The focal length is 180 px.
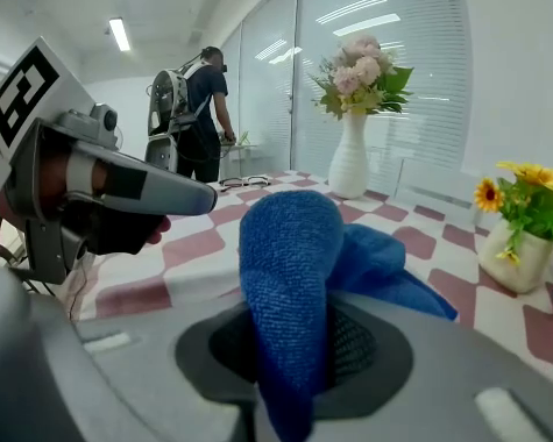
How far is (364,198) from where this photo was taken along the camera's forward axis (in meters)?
0.392

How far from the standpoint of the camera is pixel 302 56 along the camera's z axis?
3.009 feet

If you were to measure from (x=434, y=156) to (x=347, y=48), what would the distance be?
1.995ft

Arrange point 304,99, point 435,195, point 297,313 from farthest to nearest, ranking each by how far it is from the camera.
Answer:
point 304,99 > point 435,195 > point 297,313

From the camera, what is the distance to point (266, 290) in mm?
76

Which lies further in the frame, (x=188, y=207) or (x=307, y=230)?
(x=188, y=207)

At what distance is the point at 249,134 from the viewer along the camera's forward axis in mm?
1806

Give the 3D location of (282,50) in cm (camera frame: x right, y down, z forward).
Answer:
(0.7, -137.1, 104.3)

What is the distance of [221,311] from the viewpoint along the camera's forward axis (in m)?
0.073

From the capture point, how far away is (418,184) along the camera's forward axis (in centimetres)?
57.1

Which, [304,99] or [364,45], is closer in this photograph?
[364,45]

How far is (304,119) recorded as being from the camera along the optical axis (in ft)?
3.567

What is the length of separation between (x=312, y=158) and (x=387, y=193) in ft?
1.870

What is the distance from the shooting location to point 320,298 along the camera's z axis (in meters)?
0.073

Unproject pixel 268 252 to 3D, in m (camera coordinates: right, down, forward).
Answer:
(-0.004, 0.016, 0.085)

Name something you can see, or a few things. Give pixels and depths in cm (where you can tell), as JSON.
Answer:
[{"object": "person", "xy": [201, 122]}, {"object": "cloth", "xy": [291, 277], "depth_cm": 7.5}]

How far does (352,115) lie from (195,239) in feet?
1.244

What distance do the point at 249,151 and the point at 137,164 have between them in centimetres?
196.6
